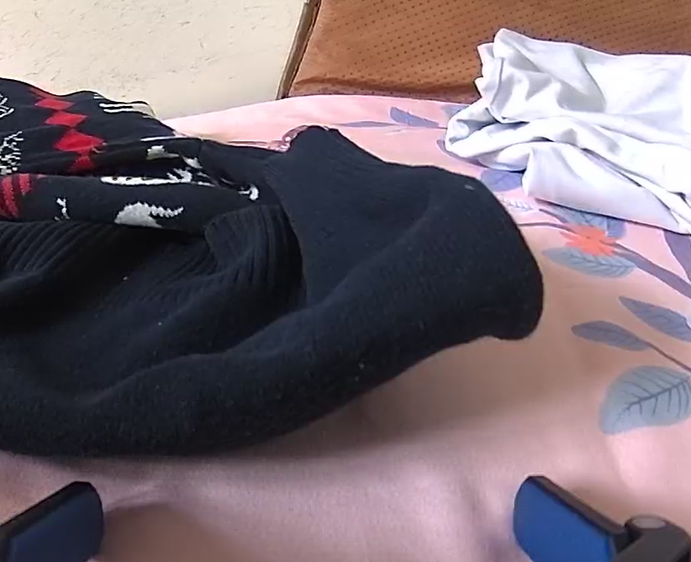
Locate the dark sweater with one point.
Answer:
[120,320]

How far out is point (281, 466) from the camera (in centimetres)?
15.9

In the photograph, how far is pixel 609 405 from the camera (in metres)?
0.187

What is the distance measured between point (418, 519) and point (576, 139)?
200mm

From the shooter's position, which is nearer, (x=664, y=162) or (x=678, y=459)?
(x=678, y=459)

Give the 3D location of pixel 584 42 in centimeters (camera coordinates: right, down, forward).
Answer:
(17.7, -17.9, 41.8)

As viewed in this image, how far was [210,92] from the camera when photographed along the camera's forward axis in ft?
1.467

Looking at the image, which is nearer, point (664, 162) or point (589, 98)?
point (664, 162)

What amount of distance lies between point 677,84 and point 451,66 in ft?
0.537

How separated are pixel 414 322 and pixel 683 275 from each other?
18.9 cm

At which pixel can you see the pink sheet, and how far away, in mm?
[406,489], 155 mm

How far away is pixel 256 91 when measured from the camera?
0.448 metres

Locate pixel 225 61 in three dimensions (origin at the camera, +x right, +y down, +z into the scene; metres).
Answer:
(-0.086, -0.163, 0.436)

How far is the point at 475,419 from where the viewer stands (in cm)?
17.9

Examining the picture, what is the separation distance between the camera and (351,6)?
409 mm

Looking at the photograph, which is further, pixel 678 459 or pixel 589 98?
pixel 589 98

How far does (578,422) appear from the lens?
0.593 ft

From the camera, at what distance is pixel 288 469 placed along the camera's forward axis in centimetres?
15.9

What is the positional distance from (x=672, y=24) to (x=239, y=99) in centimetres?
34.2
